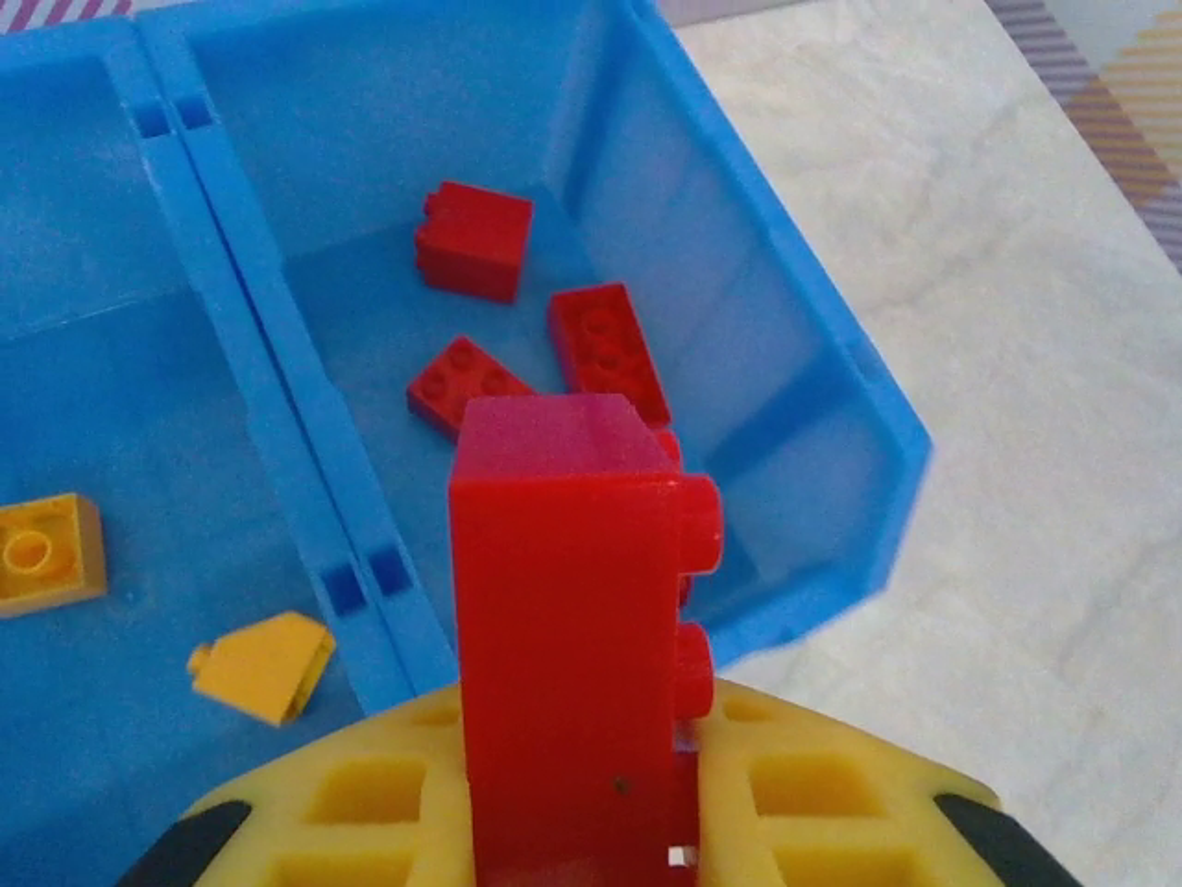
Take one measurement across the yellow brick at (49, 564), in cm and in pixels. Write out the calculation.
Real span ≈ 3.5 cm
Edge pixels: (41, 499), (55, 607)
Span in pixels = √((55 - 41)² + (607 - 499)²) = 109 px
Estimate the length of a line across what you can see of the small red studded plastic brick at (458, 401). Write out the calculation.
Real span ≈ 3.4 cm
Edge pixels: (435, 425), (497, 363)
Span in pixels = √((497 - 435)² + (425 - 363)²) = 88 px
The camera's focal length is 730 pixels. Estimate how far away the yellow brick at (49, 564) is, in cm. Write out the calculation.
Distance = focal length · real span / span in pixels = 730 · 3.5 / 109 = 23.4 cm
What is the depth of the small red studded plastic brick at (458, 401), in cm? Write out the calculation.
Distance = focal length · real span / span in pixels = 730 · 3.4 / 88 = 28.2 cm
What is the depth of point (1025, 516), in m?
0.333
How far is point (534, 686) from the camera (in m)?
0.062
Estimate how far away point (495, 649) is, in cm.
6.0
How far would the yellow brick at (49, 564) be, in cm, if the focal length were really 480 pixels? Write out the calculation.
Distance = focal length · real span / span in pixels = 480 · 3.5 / 109 = 15.4 cm
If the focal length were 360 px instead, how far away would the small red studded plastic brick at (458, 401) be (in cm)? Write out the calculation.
Distance = focal length · real span / span in pixels = 360 · 3.4 / 88 = 13.9 cm
